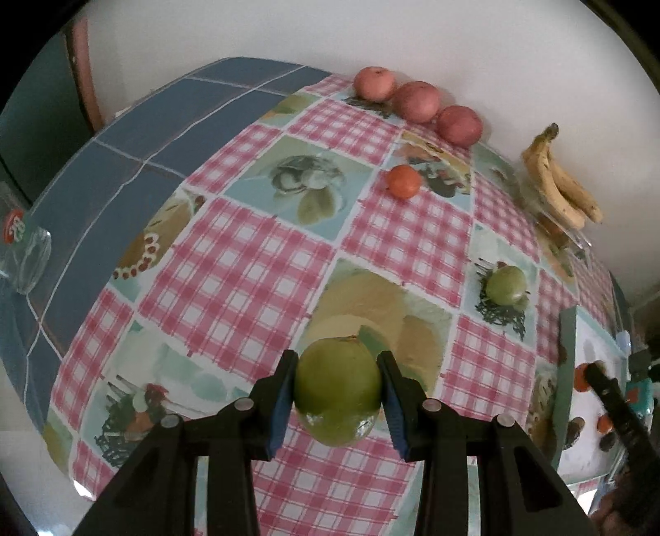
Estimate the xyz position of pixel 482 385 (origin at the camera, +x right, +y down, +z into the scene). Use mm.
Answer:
(133, 86, 189)

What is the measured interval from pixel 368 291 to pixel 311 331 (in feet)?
0.18

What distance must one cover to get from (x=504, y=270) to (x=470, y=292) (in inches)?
1.66

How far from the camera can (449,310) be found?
210 mm

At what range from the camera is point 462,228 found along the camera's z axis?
0.821 ft

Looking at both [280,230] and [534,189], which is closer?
[280,230]

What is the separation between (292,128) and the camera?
26.2 centimetres

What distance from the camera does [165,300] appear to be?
164 mm

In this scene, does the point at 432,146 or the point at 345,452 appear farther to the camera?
the point at 432,146

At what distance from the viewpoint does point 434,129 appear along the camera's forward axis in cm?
34.4

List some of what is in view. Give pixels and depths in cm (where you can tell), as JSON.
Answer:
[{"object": "checked tablecloth", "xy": [255, 264], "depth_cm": 19.0}, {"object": "blue tiled counter", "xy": [115, 156]}, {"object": "glass jar", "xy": [22, 255]}, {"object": "green round fruit", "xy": [338, 389], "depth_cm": 8.6}, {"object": "orange fruit", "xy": [403, 181], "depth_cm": 22.5}]

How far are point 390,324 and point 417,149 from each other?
0.24m

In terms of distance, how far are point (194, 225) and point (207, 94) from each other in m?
0.29

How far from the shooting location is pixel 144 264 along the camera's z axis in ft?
0.56

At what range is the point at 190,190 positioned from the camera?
203mm

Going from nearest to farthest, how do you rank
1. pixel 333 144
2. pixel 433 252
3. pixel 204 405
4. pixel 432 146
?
pixel 204 405 < pixel 433 252 < pixel 333 144 < pixel 432 146

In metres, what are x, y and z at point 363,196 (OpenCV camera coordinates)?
(0.028, -0.093, 0.239)

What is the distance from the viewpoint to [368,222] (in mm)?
227
